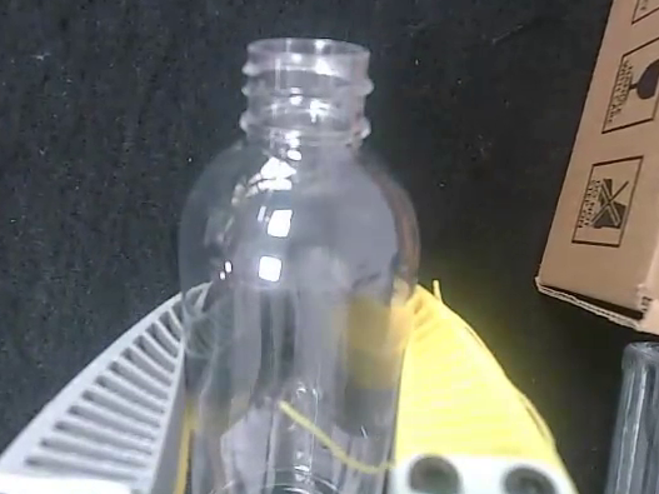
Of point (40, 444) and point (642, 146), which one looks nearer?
point (40, 444)

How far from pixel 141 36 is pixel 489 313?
0.141 meters

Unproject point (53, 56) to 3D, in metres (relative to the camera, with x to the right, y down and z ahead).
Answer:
(-0.088, -0.060, 0.174)

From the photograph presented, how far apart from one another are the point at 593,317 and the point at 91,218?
162 millimetres

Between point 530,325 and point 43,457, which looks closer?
point 43,457

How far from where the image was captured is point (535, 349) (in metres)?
0.185

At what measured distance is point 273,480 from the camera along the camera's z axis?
0.315ft

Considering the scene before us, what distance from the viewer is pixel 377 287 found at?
0.314 feet

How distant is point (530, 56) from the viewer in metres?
0.185

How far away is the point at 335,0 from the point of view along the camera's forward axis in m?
0.180

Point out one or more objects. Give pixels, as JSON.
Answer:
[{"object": "uncapped bottle", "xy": [288, 216]}]

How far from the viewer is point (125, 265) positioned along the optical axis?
17.6 cm

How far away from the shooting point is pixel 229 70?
178 millimetres

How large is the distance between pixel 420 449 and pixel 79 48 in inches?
6.21

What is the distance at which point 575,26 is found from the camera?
18.6 centimetres

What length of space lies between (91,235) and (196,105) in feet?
0.174

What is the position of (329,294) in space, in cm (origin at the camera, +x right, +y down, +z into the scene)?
(0.0, 0.8, 9.1)
